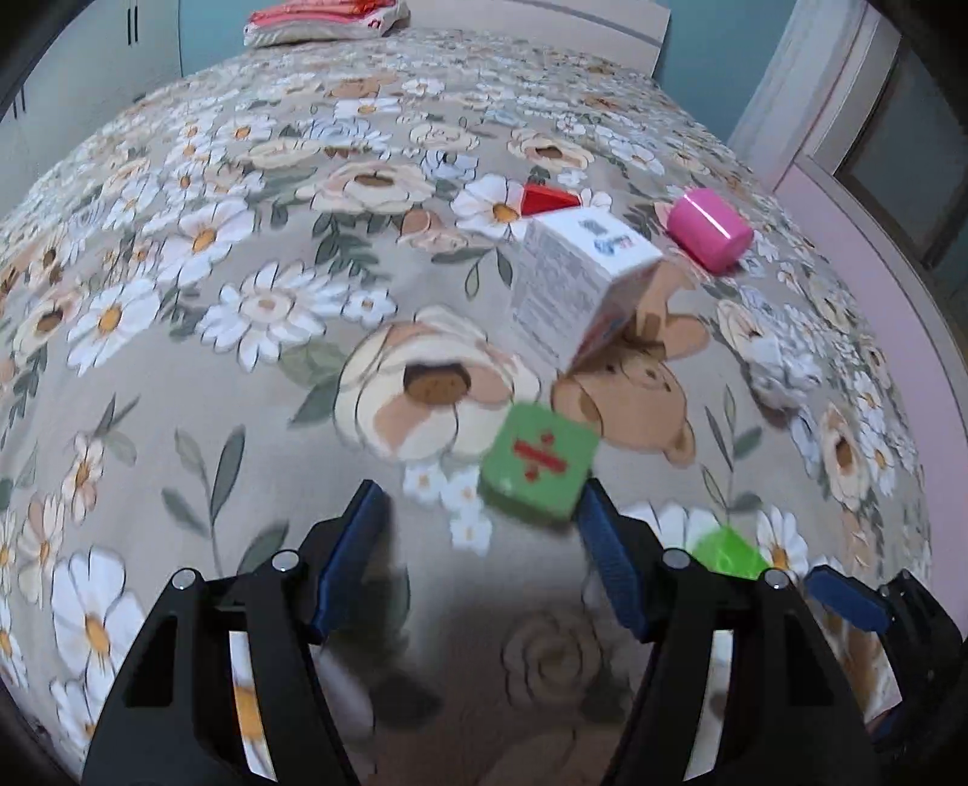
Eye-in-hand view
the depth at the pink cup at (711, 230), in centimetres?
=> Roughly 21.4 centimetres.
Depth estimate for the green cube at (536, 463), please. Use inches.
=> The camera is 4.1 inches from the green cube at (536, 463).
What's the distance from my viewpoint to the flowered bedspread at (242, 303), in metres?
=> It's 0.144 metres away.
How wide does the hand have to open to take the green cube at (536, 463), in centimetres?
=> Maybe 2.9 centimetres.
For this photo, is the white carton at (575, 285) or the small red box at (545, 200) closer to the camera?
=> The white carton, I think.
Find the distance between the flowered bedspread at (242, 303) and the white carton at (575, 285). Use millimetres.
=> Straight line: 146 millimetres.
